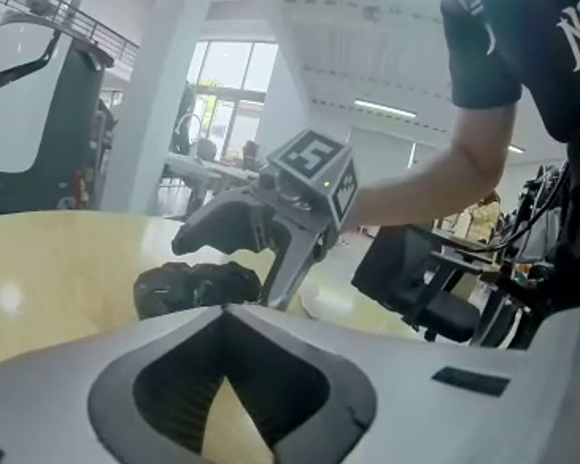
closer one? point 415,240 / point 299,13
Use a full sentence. Of point 299,13 and point 415,240, the one nearer the lens is point 415,240.
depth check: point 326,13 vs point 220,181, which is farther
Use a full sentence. As for point 326,13 and point 220,181, the farther away is point 326,13.
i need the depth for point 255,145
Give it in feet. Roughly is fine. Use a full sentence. The camera is separated from point 255,145 by 17 feet.
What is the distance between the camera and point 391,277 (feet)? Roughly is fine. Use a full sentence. The distance from the camera to point 391,277 comes out to 4 feet.
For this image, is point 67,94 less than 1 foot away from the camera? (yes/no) no
